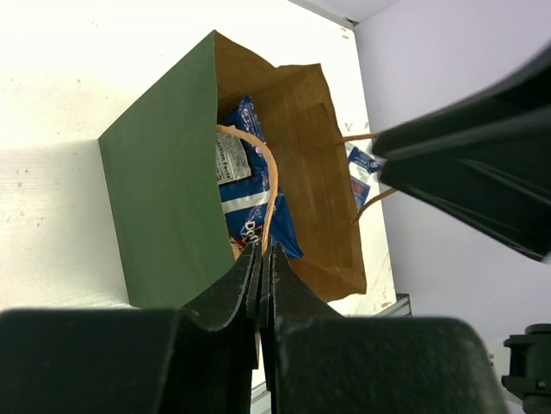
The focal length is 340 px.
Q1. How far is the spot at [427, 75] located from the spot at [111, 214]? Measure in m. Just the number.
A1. 0.745

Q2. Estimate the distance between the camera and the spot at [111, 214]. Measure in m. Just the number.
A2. 0.406

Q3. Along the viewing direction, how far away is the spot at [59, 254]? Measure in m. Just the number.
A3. 0.364

